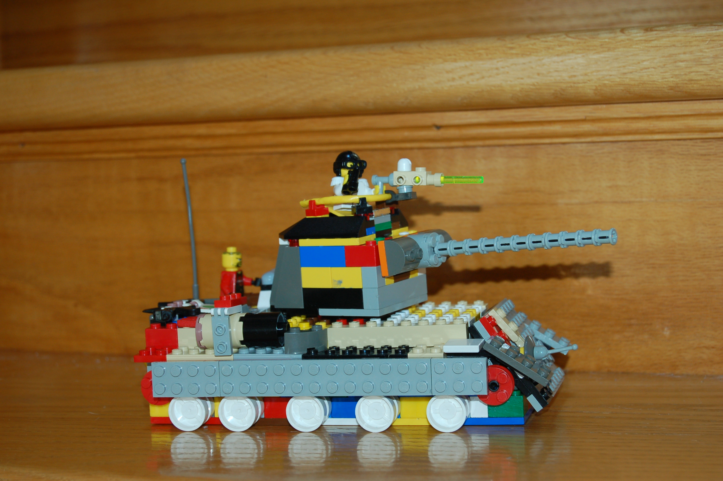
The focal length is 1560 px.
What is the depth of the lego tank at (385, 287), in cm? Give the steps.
Edge pixels: (146, 344), (576, 344)
True size ≈ 20.1 cm
Apparent size = 576 - 146 = 430 px
Distance from the camera = focal length · true size / apparent size = 1560 · 20.1 / 430 = 72.9 cm
